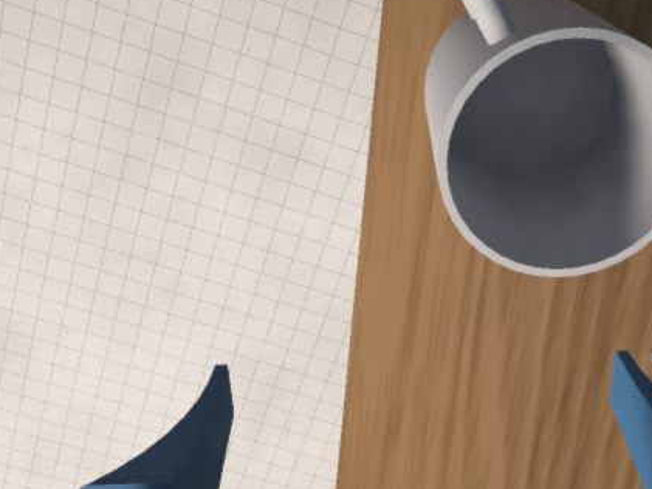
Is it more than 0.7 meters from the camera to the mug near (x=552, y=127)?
nope
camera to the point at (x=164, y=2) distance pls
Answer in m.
0.333 meters
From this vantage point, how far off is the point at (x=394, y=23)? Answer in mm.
327 millimeters
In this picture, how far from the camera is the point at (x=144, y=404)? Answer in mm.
419 millimeters
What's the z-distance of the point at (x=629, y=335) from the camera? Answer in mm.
380 millimeters
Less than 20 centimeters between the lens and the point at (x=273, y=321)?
nope
